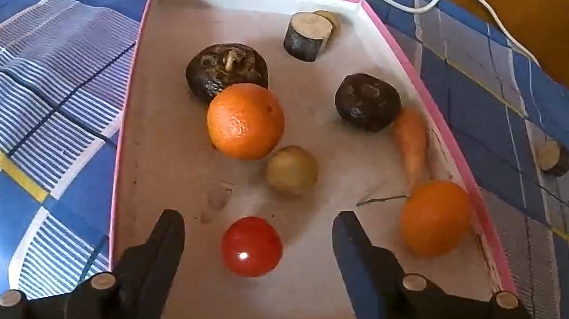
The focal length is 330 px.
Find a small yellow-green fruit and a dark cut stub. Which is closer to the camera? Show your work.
Small yellow-green fruit: at (292, 170), depth ~ 15.2 cm
Dark cut stub: at (309, 36), depth ~ 22.8 cm
Depths: 15.2 < 22.8
Answer: small yellow-green fruit
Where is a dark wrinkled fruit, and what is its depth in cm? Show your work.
Location: (226, 71)
Opposite edges: (186, 81), (263, 59)
Apparent size = sqrt((263 - 186)**2 + (81 - 59)**2) = 80 px
True size ~ 4.7 cm
Depth = focal length * true size / apparent size = 330 * 4.7 / 80 = 19.4 cm
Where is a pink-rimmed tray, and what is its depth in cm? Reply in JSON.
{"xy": [130, 98], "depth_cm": 15.6}
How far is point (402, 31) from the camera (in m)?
0.319
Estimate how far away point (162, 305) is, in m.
0.078
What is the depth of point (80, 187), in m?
0.146
